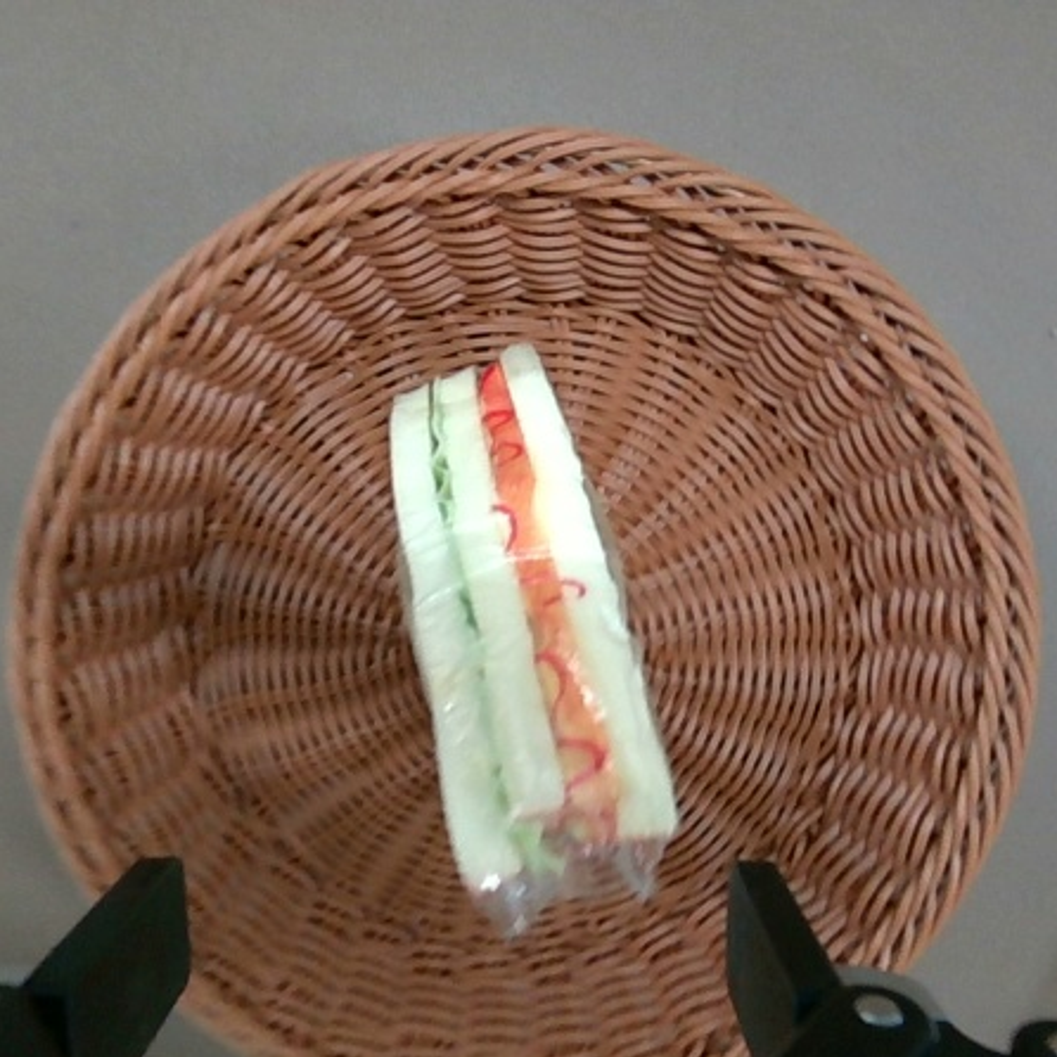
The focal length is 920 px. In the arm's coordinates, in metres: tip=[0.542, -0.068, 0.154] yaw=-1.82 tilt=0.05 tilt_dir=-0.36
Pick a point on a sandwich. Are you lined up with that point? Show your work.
Sandwich: pixel (522, 631)
Spot straight below the gripper: (472, 820)
Error right in the picture ~ 0.011 m
Error up in the picture ~ 0.036 m
Picture right, in the arm's axes = (cos(yaw), sin(yaw)) = (cos(-1.82), sin(-1.82)) = (-0.247, -0.969)
Picture up, in the arm's axes = (-sin(yaw), cos(yaw)) = (0.969, -0.247)
Move = error right * picture right + error up * picture up = 0.011 * (-0.247, -0.969) + 0.036 * (0.969, -0.247) = (0.032, -0.020) m
New position = tip + move = (0.542, -0.068) + (0.032, -0.020) = (0.574, -0.088) m
Length of the move = sqrt(0.032**2 + (-0.020)**2) = 0.038 m
Lined up (within 0.02 m)? 0.038 >= 0.02, so no
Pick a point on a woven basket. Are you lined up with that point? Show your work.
Woven basket: pixel (880, 596)
Spot straight below the gripper: (472, 820)
Error right in the picture ~ 0.124 m
Error up in the picture ~ 0.031 m
Picture right, in the arm's axes = (cos(yaw), sin(yaw)) = (cos(-1.82), sin(-1.82)) = (-0.247, -0.969)
Picture up, in the arm's axes = (-sin(yaw), cos(yaw)) = (0.969, -0.247)
Move = error right * picture right + error up * picture up = 0.124 * (-0.247, -0.969) + 0.031 * (0.969, -0.247) = (-0.001, -0.128) m
New position = tip + move = (0.542, -0.068) + (-0.001, -0.128) = (0.541, -0.196) m
Length of the move = sqrt((-0.001)**2 + (-0.128)**2) = 0.128 m
Lined up (within 0.02 m)? 0.128 >= 0.02, so no
